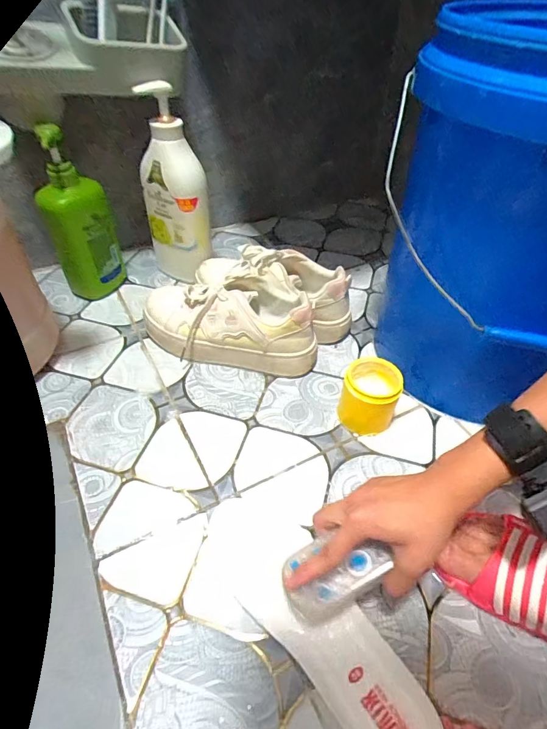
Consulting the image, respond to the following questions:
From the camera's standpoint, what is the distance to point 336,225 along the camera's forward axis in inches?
33.07

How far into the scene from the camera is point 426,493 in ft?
1.023

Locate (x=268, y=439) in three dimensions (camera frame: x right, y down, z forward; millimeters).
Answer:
(-5, 88, 478)

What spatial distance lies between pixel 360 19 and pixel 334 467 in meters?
0.730

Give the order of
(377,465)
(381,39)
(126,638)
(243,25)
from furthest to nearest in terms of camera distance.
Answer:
1. (381,39)
2. (243,25)
3. (377,465)
4. (126,638)

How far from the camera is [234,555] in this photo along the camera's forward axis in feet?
1.243

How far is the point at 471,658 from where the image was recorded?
1.083 feet

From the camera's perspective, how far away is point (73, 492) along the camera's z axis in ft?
1.379

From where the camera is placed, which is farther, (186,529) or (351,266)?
(351,266)

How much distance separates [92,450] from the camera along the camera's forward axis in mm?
457

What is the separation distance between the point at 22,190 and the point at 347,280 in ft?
1.629

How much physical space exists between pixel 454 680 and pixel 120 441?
387 millimetres

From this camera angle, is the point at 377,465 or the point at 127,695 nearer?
the point at 127,695

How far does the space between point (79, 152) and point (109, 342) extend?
0.943 feet

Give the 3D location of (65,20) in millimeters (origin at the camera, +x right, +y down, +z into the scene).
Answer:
(-256, -423, 497)

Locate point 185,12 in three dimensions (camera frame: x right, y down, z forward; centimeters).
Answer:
(-12.5, -49.8, 57.3)

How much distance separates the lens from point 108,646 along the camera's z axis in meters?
0.331

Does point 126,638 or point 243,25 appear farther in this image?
point 243,25

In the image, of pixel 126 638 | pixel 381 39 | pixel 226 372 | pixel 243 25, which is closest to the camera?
pixel 126 638

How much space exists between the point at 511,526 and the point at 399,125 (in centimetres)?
40.0

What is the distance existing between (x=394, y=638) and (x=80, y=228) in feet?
1.989

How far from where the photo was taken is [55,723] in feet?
0.962

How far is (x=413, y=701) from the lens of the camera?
0.290 metres
